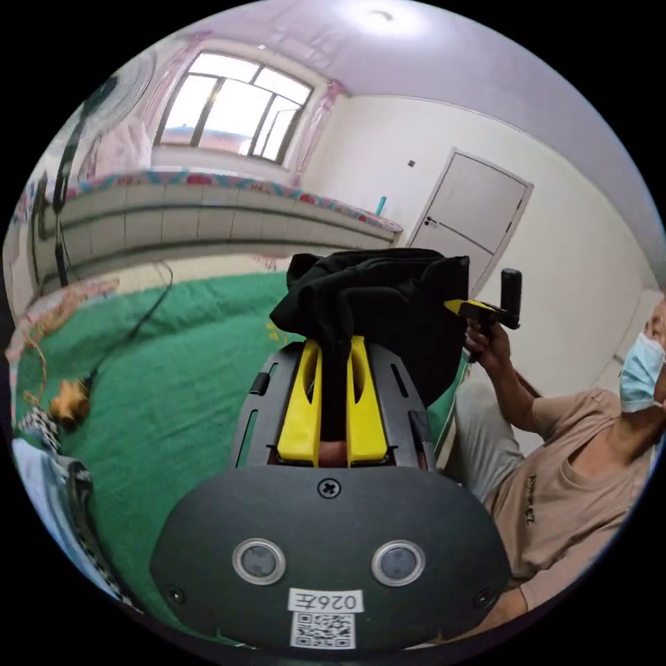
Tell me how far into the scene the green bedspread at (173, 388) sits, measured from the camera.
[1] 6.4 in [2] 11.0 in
[2] 11.0 in
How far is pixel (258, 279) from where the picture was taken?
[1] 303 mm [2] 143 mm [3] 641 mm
[3] 641 mm
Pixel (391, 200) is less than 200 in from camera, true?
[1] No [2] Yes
[2] Yes
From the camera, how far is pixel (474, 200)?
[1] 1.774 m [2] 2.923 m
[1] 1.774 m
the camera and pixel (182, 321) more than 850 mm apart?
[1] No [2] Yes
[1] No
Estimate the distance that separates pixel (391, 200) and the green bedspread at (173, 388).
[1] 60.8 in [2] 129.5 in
[2] 129.5 in
